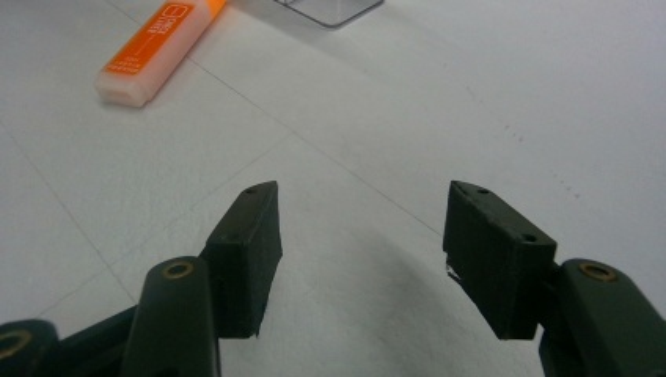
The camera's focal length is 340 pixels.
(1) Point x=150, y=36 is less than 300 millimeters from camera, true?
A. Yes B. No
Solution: A
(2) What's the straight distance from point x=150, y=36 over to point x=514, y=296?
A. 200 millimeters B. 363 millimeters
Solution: A
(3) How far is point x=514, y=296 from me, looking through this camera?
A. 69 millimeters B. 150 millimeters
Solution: A
